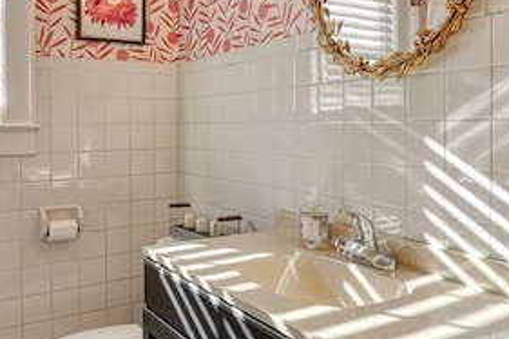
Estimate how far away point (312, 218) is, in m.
1.55
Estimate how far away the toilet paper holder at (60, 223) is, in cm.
213.5
